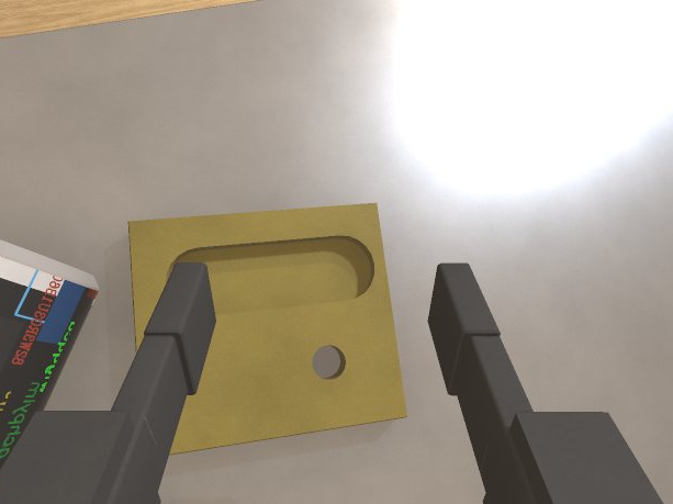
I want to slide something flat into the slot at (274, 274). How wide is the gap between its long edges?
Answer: 30 millimetres
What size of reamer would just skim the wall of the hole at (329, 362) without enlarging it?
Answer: 15 millimetres
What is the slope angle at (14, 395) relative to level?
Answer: 63 deg
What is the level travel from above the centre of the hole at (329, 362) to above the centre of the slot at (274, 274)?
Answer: 46 millimetres
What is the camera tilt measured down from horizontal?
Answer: 75 deg
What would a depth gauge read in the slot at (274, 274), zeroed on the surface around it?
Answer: 7 millimetres
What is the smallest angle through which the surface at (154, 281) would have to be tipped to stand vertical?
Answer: 90 deg
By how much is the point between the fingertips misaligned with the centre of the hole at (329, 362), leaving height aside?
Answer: 27 millimetres
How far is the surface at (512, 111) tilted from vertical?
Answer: 90 deg
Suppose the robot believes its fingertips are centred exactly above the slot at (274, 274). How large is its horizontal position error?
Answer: 19 millimetres
